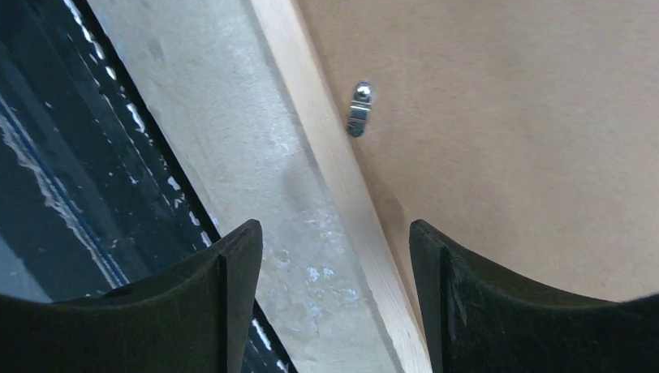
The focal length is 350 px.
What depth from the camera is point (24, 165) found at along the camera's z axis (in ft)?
0.596

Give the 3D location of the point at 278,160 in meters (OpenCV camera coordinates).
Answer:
(-0.024, -0.013, 0.170)

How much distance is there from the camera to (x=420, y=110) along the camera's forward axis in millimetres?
150

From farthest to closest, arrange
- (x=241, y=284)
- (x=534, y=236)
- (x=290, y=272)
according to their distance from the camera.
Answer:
(x=290, y=272) > (x=534, y=236) > (x=241, y=284)

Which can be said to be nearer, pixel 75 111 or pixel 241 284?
pixel 241 284

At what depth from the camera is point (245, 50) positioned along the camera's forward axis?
15.4cm

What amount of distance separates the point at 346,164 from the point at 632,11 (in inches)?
4.81

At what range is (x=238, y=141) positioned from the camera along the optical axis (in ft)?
0.558

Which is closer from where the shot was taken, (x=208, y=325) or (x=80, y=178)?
(x=208, y=325)

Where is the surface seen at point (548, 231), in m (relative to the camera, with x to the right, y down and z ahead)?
(0.103, 0.021, 0.162)

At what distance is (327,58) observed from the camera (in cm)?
14.8

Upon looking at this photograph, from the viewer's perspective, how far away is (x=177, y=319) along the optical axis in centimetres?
7.1

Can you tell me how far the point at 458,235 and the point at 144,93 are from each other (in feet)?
0.537

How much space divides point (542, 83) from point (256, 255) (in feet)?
0.439

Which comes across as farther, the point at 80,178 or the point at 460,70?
the point at 80,178

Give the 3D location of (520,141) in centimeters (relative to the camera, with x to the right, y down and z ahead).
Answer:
(8.2, -1.9, 14.9)

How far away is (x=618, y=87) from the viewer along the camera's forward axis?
0.137 meters

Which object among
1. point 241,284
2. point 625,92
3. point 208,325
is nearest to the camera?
point 208,325

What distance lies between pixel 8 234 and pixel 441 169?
235 mm

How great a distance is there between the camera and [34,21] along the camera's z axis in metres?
0.159

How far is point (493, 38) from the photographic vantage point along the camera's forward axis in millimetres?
137

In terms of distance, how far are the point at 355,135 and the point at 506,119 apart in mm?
64

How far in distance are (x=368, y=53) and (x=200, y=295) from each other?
0.112 metres
